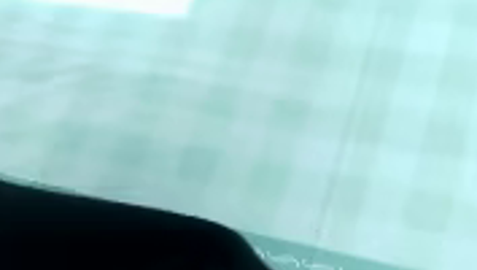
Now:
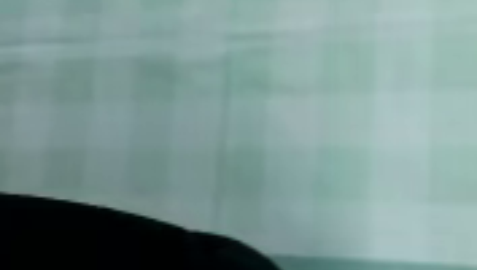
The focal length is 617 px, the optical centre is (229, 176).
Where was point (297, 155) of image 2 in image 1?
[395, 183]
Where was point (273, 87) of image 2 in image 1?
[384, 131]
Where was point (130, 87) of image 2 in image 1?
[266, 105]
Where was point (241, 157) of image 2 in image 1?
[348, 176]
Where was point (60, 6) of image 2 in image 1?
[220, 34]
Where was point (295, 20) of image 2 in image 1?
[409, 87]
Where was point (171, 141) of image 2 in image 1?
[292, 152]
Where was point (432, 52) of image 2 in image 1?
out of view
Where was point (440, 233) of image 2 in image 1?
out of view
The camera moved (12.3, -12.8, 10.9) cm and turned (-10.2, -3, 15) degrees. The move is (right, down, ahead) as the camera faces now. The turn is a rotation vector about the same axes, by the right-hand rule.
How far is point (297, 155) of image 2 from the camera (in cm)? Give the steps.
Match in image 1: (395, 183)
Lens distortion: small
Without the rotation = (395, 183) rotated by (10.2, 3, -15) degrees = (415, 23)
Disparity in y = 23 − 155 = -132 px
Pixels from centre = 23 − 176 = -153 px
Depth = (focal length × move down − pixels from centre × move ahead) ÷ disparity = (617 × (-12.8) − (-153) × 10.9) ÷ (-132) = (-7897.6 − (-1667.7)) ÷ (-132) = -6229.9 ÷ (-132) = 47.2 cm
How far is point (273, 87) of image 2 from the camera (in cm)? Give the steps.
Match in image 1: (384, 131)
Lens distortion: small
Without the rotation = (384, 131) rotated by (10.2, 3, -15) degrees = (392, -28)
Disparity in x = 392 − 273 = 119 px
Pixels from centre = 392 − 229 = 163 px
Depth = (focal length × move right − pixels from centre × move ahead) ÷ disparity = (617 × 12.3 − 163 × 10.9) ÷ 119 = (7589.1 − 1776.7) ÷ 119 = 5812.4 ÷ 119 = 48.8 cm
